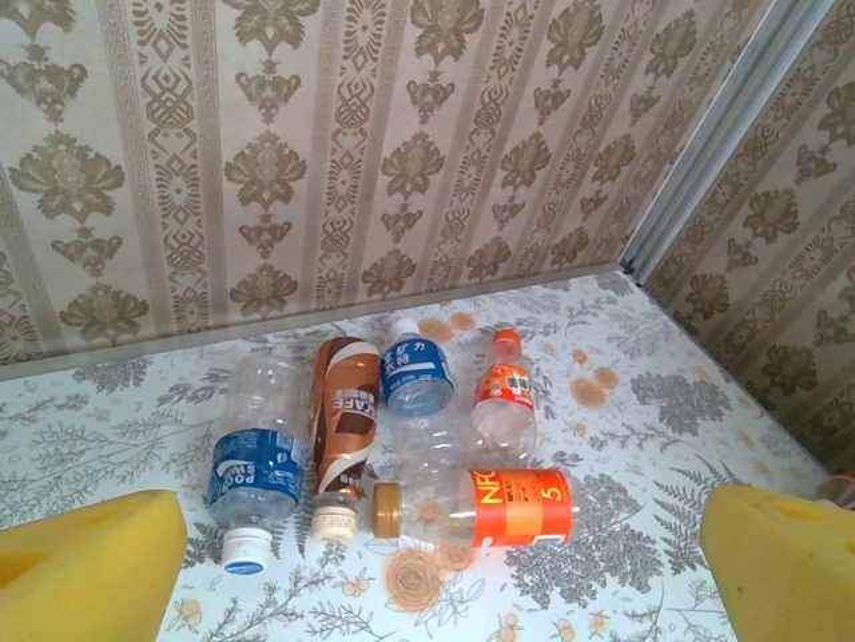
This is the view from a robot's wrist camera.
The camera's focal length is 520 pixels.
Of the pair the white-capped bottle at 253,468 and the orange-capped bottle at 504,401, the one farther out is the orange-capped bottle.
Measured across, the short blue-wrapped bottle at 416,375 comes to 6.1 cm.
In reality, the orange-labelled bottle at 488,506 is 5.4 cm wide.
The depth at the brown coffee-labelled bottle at 341,421 is 41.0 cm.
The depth of the orange-labelled bottle at 488,506 is 38.2 cm.
The longest visible dimension of the orange-labelled bottle at 488,506 is 15.2 cm.
